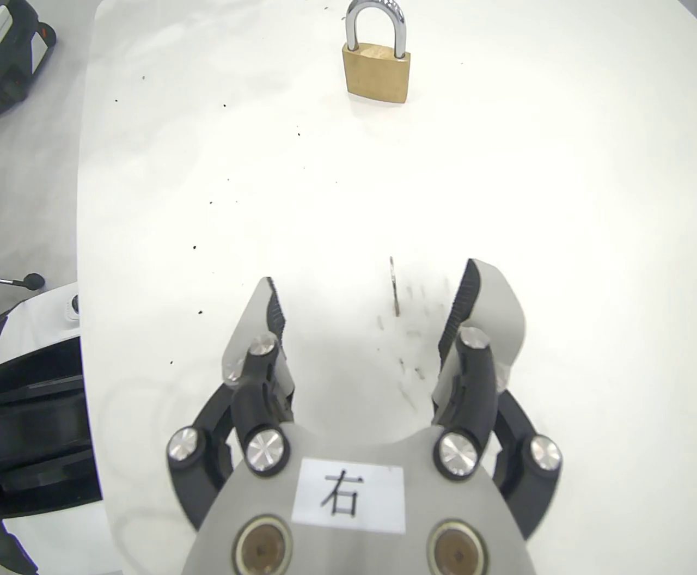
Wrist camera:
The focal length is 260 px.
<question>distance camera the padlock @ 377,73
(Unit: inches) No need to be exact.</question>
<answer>~7 in</answer>
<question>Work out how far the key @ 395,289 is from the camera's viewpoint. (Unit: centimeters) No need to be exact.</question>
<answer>~15 cm</answer>
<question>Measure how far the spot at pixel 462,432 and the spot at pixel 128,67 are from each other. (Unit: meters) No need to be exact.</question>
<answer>~0.38 m</answer>
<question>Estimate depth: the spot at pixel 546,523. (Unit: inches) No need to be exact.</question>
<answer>~4 in</answer>
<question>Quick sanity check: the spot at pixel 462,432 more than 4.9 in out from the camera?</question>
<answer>No</answer>
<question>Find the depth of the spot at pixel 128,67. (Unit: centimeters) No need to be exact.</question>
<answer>~23 cm</answer>
